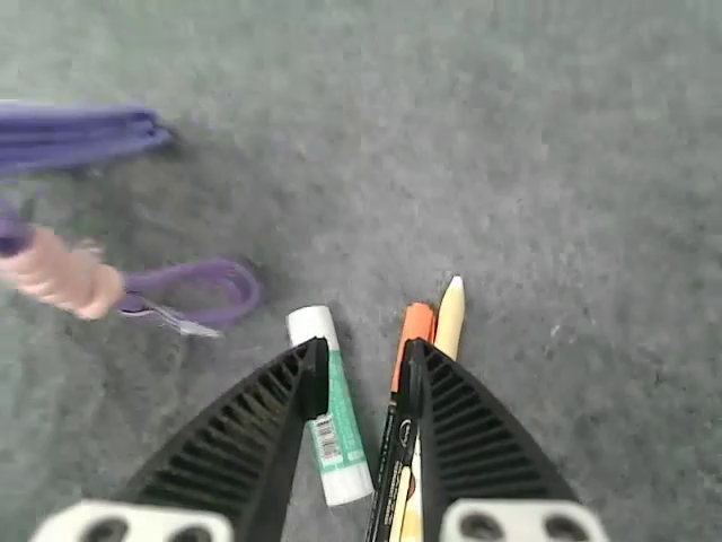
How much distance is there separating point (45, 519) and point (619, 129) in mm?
328

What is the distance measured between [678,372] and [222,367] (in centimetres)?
20.4

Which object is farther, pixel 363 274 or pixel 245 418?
pixel 363 274

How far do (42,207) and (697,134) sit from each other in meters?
0.343

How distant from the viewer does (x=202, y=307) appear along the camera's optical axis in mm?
247

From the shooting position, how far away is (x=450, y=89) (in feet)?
0.921

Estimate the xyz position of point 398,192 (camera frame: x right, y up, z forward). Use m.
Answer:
(0.014, 0.041, 0.261)

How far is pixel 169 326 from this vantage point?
0.803 feet

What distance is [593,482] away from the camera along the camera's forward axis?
212mm

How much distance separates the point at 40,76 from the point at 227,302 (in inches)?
7.46

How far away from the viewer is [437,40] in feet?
0.962

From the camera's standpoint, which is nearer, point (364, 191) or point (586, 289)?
point (586, 289)

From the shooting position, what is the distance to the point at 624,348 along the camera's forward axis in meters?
0.228

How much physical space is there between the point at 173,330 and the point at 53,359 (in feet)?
0.189

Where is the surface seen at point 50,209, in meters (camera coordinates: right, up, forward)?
(-0.170, 0.033, 0.270)

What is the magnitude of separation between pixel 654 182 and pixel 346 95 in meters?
0.166

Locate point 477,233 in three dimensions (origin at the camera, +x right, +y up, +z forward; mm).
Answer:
(52, 19, 251)

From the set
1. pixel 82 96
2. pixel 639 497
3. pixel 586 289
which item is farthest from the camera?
pixel 82 96

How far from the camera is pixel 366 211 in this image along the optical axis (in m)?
0.259

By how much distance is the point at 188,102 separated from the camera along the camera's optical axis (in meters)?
0.288

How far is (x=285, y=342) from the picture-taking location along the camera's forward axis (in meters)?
0.239

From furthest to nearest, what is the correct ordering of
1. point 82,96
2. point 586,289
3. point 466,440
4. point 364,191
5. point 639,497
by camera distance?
point 82,96 > point 364,191 > point 586,289 > point 639,497 > point 466,440

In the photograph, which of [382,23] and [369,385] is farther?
[382,23]
